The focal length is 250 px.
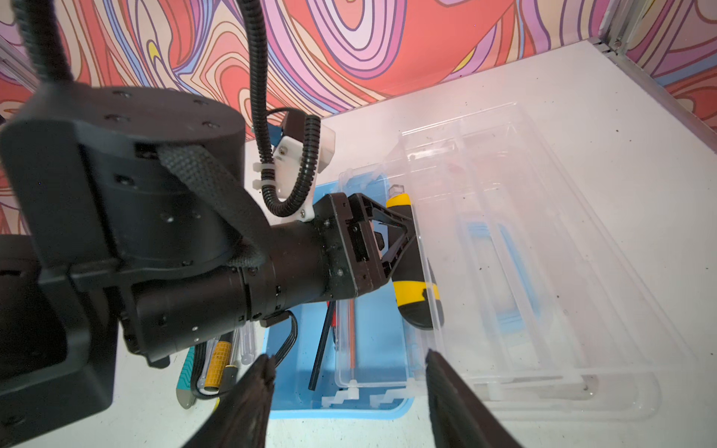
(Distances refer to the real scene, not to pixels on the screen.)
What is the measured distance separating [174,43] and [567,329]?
0.81 metres

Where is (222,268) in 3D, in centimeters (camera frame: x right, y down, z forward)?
(-6.7, 2.3, 13.7)

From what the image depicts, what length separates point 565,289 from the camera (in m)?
0.27

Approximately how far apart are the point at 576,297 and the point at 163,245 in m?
0.36

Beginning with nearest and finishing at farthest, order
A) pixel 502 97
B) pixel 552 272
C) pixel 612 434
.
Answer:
pixel 612 434 → pixel 552 272 → pixel 502 97

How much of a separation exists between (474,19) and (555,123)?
0.820ft

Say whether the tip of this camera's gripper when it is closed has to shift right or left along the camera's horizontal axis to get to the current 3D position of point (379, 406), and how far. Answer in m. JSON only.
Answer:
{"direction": "right", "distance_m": 0.031}

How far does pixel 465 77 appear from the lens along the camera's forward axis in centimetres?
51.9

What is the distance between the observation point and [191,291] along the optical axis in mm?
126

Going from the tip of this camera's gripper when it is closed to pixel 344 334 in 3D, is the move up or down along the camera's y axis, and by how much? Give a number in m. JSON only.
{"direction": "down", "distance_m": 0.083}

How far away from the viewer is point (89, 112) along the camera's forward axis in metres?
0.08

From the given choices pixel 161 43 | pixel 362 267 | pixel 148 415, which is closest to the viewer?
pixel 362 267

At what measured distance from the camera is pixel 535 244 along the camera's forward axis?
304 millimetres

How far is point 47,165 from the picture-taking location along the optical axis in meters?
0.07

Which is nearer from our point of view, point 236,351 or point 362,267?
point 362,267

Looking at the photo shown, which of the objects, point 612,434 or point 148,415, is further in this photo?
point 148,415

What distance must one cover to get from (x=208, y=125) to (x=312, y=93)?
1.878ft

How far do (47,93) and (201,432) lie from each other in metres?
0.11

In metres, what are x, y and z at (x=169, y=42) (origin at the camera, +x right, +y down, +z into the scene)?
(-0.378, -0.368, 0.544)

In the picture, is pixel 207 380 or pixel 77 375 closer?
pixel 77 375

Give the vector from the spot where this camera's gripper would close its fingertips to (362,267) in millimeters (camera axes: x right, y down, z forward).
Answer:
(12, -24, 66)

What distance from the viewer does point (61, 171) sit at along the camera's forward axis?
7.6 centimetres

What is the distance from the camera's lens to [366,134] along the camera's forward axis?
1.721 feet

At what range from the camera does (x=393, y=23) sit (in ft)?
1.62

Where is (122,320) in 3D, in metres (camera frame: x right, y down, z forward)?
(-0.110, 0.046, 0.124)

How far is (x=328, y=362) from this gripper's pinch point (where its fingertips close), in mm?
242

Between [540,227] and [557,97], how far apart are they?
247mm
